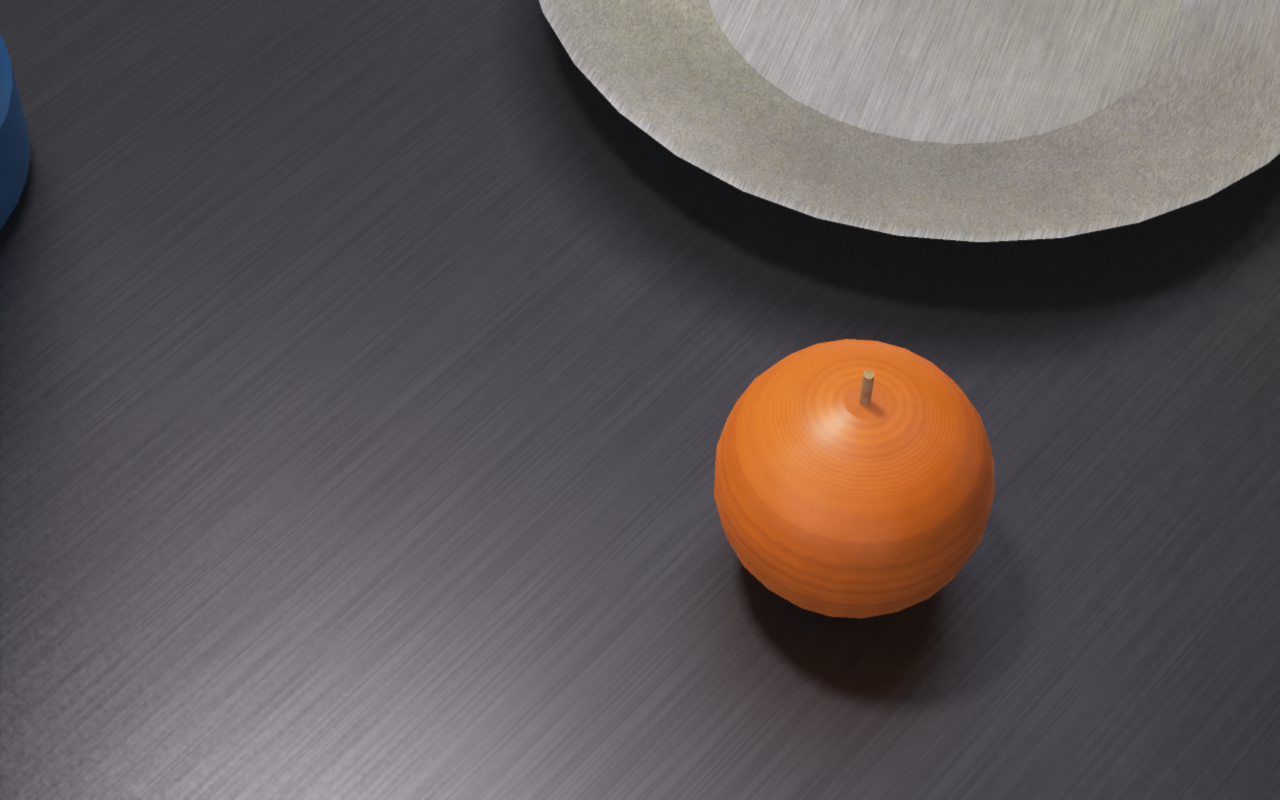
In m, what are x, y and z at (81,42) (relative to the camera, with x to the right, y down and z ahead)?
(-0.153, -0.098, 0.723)

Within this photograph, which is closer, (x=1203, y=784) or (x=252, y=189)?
(x=1203, y=784)

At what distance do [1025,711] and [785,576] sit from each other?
0.066 meters

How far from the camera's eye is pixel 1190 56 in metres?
0.718

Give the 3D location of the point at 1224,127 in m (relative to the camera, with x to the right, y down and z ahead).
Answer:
(0.153, -0.071, 0.690)

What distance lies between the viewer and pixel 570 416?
0.650 meters

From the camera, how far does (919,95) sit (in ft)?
2.333

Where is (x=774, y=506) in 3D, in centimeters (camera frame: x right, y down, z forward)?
(3.0, 2.3, 58.0)

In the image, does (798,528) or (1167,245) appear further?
(1167,245)

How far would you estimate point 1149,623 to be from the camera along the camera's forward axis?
61.8 cm

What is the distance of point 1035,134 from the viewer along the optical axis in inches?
27.70

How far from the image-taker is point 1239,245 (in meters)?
0.687

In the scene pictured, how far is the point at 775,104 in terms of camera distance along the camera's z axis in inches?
27.76

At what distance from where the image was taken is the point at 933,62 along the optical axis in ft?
2.358

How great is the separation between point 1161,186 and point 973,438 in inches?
4.74

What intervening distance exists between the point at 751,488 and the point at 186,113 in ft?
0.704

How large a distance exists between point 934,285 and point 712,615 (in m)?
0.116

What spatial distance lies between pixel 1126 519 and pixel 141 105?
0.283m

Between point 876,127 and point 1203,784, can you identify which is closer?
point 1203,784

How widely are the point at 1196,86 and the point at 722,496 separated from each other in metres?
0.203

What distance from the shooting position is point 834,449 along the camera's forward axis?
22.65 inches

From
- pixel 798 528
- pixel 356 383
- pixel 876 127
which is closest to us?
pixel 798 528

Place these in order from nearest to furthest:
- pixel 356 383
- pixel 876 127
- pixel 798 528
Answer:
pixel 798 528, pixel 356 383, pixel 876 127
